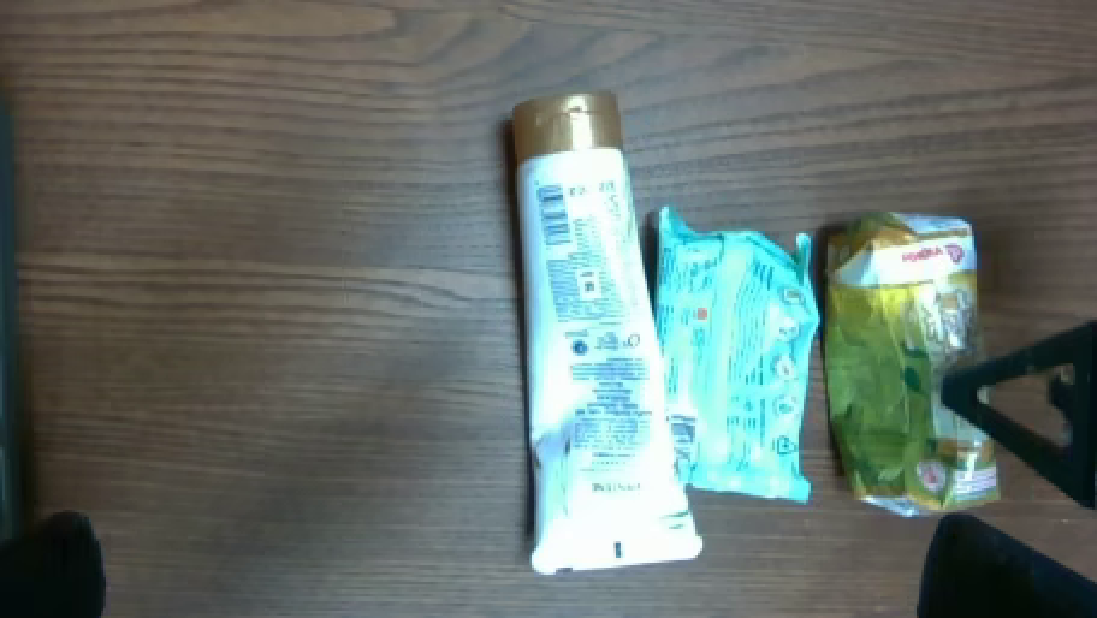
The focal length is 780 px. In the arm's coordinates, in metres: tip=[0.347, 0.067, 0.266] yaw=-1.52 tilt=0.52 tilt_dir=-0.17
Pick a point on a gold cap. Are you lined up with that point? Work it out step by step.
Gold cap: pixel (561, 123)
Where the gripper would land: (419, 382)
Offset right in the image ≈ 0.057 m
Offset up in the image ≈ 0.113 m
Image right, in the arm's axes = (cos(yaw), sin(yaw)) = (cos(-1.52), sin(-1.52)) = (0.051, -0.999)
Image up, in the arm's axes = (-sin(yaw), cos(yaw)) = (0.999, 0.051)
Move = offset right * image right + offset up * image up = 0.057 * (0.051, -0.999) + 0.113 * (0.999, 0.051) = (0.116, -0.051) m
Target = tip + move = (0.347, 0.067) + (0.116, -0.051) = (0.463, 0.016) m
Length of the move = sqrt(0.116^2 + (-0.051)^2) = 0.127 m
Lined up (within 0.02 m)? 0.127 >= 0.02, so no
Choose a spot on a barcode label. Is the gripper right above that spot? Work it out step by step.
Barcode label: pixel (552, 195)
Where the gripper would land: (419, 382)
Offset right in the image ≈ 0.053 m
Offset up in the image ≈ 0.082 m
Image right, in the arm's axes = (cos(yaw), sin(yaw)) = (cos(-1.52), sin(-1.52)) = (0.051, -0.999)
Image up, in the arm's axes = (-sin(yaw), cos(yaw)) = (0.999, 0.051)
Move = offset right * image right + offset up * image up = 0.053 * (0.051, -0.999) + 0.082 * (0.999, 0.051) = (0.085, -0.049) m
Target = tip + move = (0.347, 0.067) + (0.085, -0.049) = (0.432, 0.018) m
Length of the move = sqrt(0.085^2 + (-0.049)^2) = 0.098 m
Lined up (within 0.02 m)? 0.098 >= 0.02, so no
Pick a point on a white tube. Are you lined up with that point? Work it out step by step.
White tube: pixel (609, 503)
Where the gripper would land: (419, 382)
Offset right in the image ≈ 0.083 m
Offset up in the image ≈ -0.050 m
Image right, in the arm's axes = (cos(yaw), sin(yaw)) = (cos(-1.52), sin(-1.52)) = (0.051, -0.999)
Image up, in the arm's axes = (-sin(yaw), cos(yaw)) = (0.999, 0.051)
Move = offset right * image right + offset up * image up = 0.083 * (0.051, -0.999) + (-0.050) * (0.999, 0.051) = (-0.046, -0.085) m
Target = tip + move = (0.347, 0.067) + (-0.046, -0.085) = (0.301, -0.018) m
Length of the move = sqrt((-0.046)^2 + (-0.085)^2) = 0.097 m
Lined up (within 0.02 m)? 0.097 >= 0.02, so no
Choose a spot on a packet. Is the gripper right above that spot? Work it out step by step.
Packet: pixel (739, 316)
Where the gripper would land: (419, 382)
Offset right in the image ≈ 0.144 m
Offset up in the image ≈ 0.033 m
Image right, in the arm's axes = (cos(yaw), sin(yaw)) = (cos(-1.52), sin(-1.52)) = (0.051, -0.999)
Image up, in the arm's axes = (-sin(yaw), cos(yaw)) = (0.999, 0.051)
Move = offset right * image right + offset up * image up = 0.144 * (0.051, -0.999) + 0.033 * (0.999, 0.051) = (0.040, -0.142) m
Target = tip + move = (0.347, 0.067) + (0.040, -0.142) = (0.387, -0.075) m
Length of the move = sqrt(0.040^2 + (-0.142)^2) = 0.148 m
Lined up (within 0.02 m)? 0.148 >= 0.02, so no
